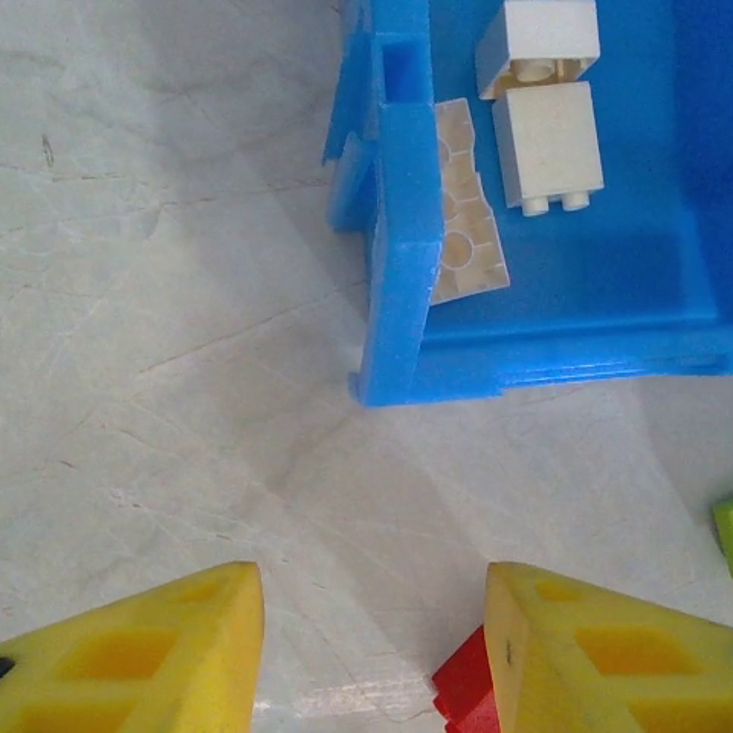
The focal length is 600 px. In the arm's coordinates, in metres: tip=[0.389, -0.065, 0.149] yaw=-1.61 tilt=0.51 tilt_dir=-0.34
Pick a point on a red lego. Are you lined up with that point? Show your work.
Red lego: pixel (461, 687)
Where the gripper would land: (313, 476)
Offset right in the image ≈ 0.051 m
Offset up in the image ≈ -0.074 m
Image right, in the arm's axes = (cos(yaw), sin(yaw)) = (cos(-1.61), sin(-1.61)) = (-0.039, -0.999)
Image up, in the arm's axes = (-sin(yaw), cos(yaw)) = (0.999, -0.039)
Move = offset right · image right + offset up · image up = 0.051 · (-0.039, -0.999) + (-0.074) · (0.999, -0.039) = (-0.076, -0.048) m
Target = tip + move = (0.389, -0.065) + (-0.076, -0.048) = (0.313, -0.113) m
Length of the move = √((-0.076)² + (-0.048)²) = 0.090 m
Lined up (within 0.02 m)? 0.090 ≥ 0.02, so no
